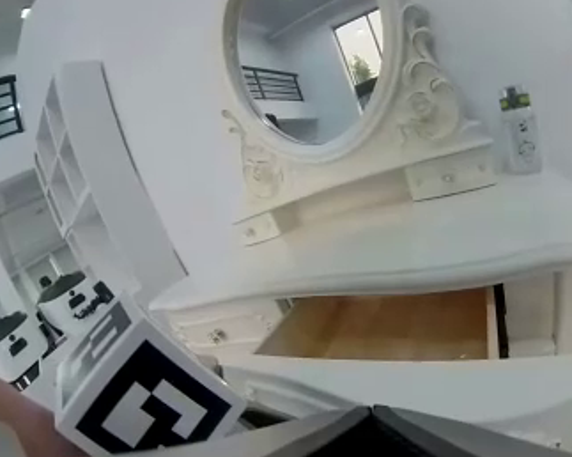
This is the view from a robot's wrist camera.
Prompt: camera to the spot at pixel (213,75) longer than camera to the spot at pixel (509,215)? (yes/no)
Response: yes

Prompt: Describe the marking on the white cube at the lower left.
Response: It has a black-and-white square pattern that looks like a fiducial marker.

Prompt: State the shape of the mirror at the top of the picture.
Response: Oval

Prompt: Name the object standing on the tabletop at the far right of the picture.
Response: It is a clear bottle or container with a dark and yellow top.

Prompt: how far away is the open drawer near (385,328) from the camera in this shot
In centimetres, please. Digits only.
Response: 37.5

